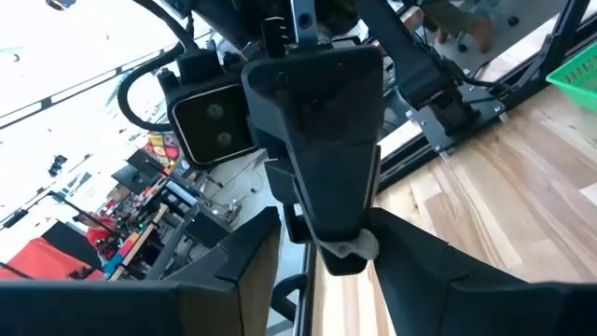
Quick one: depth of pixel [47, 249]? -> Roughly 127.5 inches from the viewpoint.
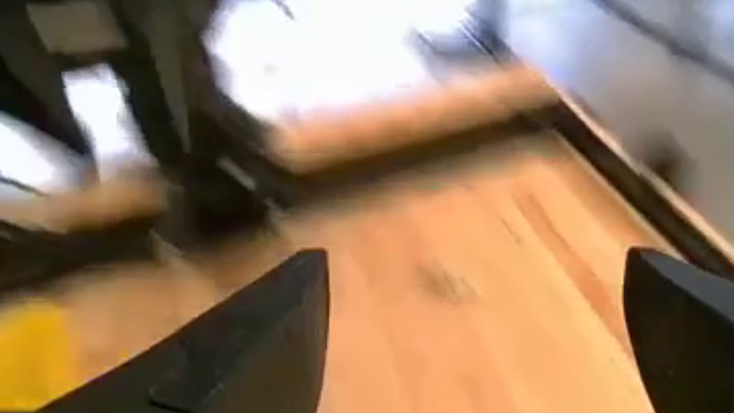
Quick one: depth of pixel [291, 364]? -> Roughly 3.4 inches from the viewpoint.
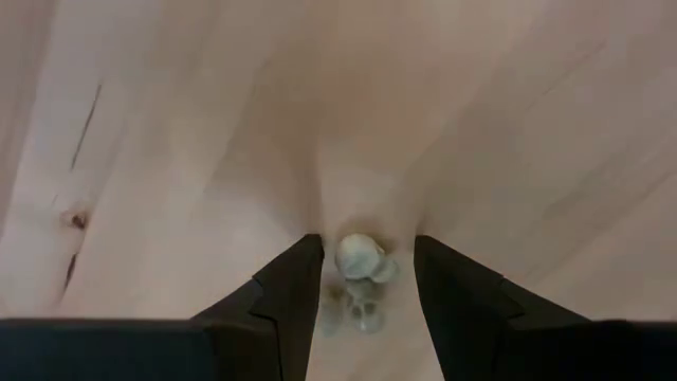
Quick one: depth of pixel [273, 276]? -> Roughly 3.0 inches from the viewpoint.
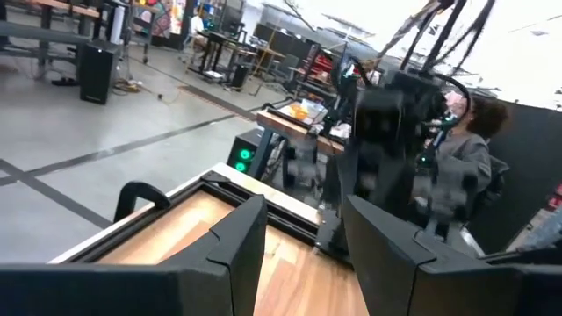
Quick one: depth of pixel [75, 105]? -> Roughly 110.0 inches from the viewpoint.
